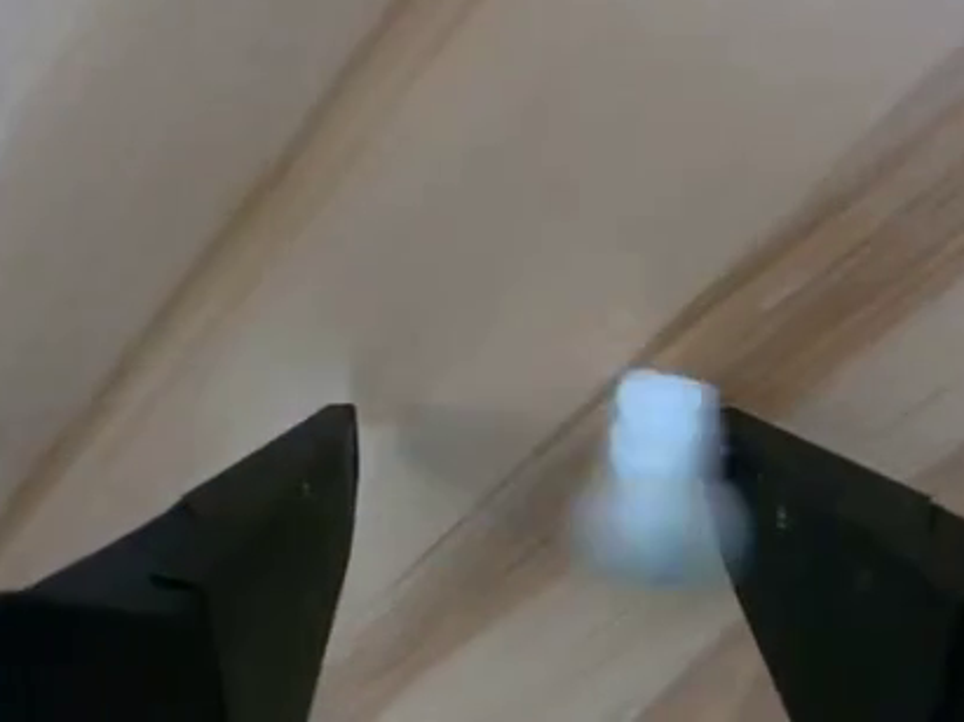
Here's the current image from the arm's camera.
Reaching the small white trinket means the fingers travel 20 mm to the right, 8 mm down and 3 mm forward.
